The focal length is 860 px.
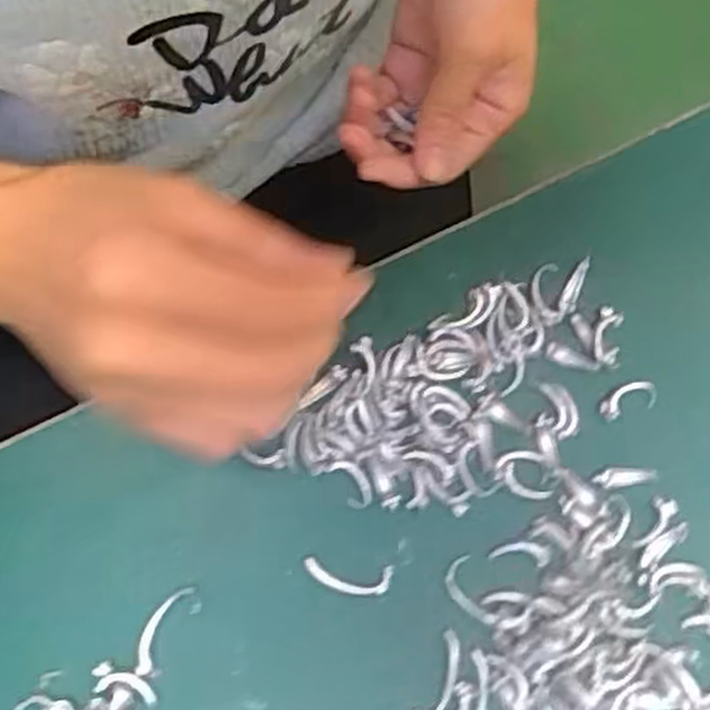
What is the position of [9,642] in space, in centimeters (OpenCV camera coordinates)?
(-11.2, 9.1, 30.6)

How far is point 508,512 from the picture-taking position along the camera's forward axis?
1.005 feet

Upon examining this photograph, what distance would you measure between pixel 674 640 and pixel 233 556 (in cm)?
15.0

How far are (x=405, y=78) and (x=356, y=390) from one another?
140mm

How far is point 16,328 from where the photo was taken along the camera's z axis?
0.273m

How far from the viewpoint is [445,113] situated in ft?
1.079

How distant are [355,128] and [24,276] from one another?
146mm

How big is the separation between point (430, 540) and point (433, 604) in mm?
20

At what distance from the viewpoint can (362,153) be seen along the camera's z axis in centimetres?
33.7

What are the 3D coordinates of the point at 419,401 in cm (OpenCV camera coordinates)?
(2.4, 1.4, 31.0)

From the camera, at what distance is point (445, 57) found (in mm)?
319

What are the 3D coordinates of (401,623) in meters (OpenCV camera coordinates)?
(0.017, 0.087, 0.306)

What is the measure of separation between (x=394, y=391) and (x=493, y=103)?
0.404ft

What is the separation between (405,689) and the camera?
30.3 centimetres

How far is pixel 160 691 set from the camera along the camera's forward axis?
0.303m

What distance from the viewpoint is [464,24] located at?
0.314 metres

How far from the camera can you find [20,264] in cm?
25.0
